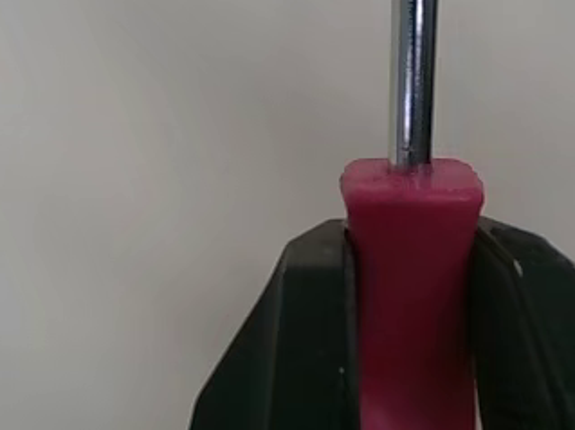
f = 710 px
Compute the depth of the screwdriver seen at (410, 281) in camera coordinates. [inches] Round it. 3 inches
How far away from the viewer does point (87, 168) sit? [inches] Round it. 6 inches
How much distance separates the camera from point (511, 303)? [inches] Round it. 3 inches
is point (249, 369) more distant from the lens than point (157, 121) Nope
What is the distance between the camera and point (480, 393)? [inches] Round it. 3 inches
How far are the screwdriver seen at (410, 281) and point (157, 121) from each other? [inches] Round it. 3 inches
